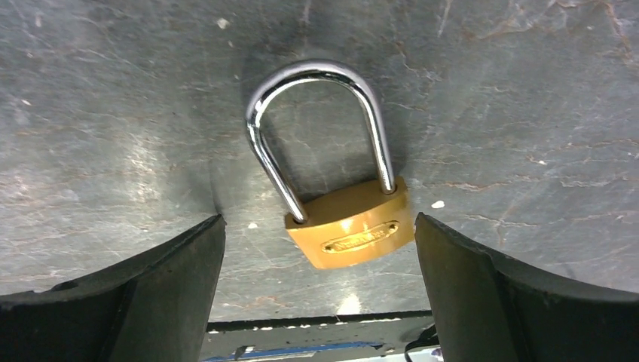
Operator: Would a line sliding down from the top of the photo reach the brass padlock before the steel shackle?
Robot: no
Operator: Cropping away the lower part of the picture bit by bit, which of the brass padlock or the steel shackle is the last to remain?
Robot: the steel shackle
